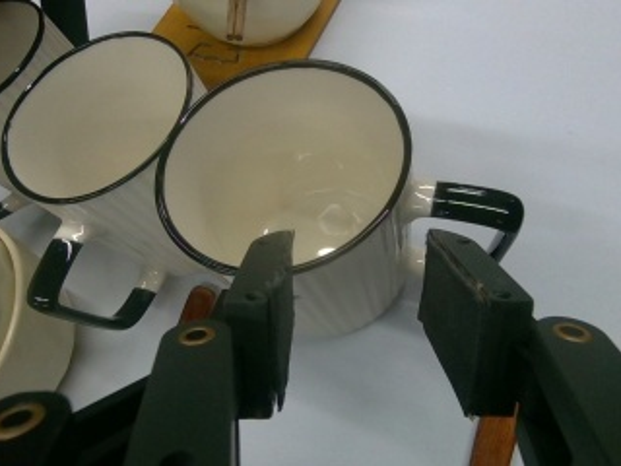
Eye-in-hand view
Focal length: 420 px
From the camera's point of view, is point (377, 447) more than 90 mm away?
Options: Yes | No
Yes
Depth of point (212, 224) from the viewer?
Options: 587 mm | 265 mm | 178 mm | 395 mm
178 mm
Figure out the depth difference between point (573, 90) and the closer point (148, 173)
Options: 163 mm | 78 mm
78 mm
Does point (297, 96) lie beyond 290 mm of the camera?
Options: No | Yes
No
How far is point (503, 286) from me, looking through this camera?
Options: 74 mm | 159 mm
74 mm
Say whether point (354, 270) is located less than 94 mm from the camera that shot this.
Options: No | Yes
No
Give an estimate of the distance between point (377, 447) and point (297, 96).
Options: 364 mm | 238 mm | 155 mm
155 mm
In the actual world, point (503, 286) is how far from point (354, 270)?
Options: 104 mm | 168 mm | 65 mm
65 mm
